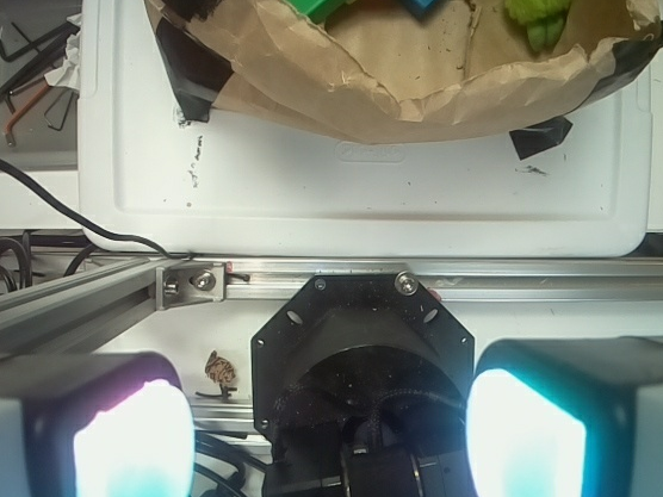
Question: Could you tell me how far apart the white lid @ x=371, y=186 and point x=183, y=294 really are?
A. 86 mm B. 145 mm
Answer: B

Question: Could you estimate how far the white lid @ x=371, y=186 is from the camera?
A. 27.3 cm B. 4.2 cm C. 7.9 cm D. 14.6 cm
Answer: A

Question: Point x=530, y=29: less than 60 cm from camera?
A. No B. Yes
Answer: B

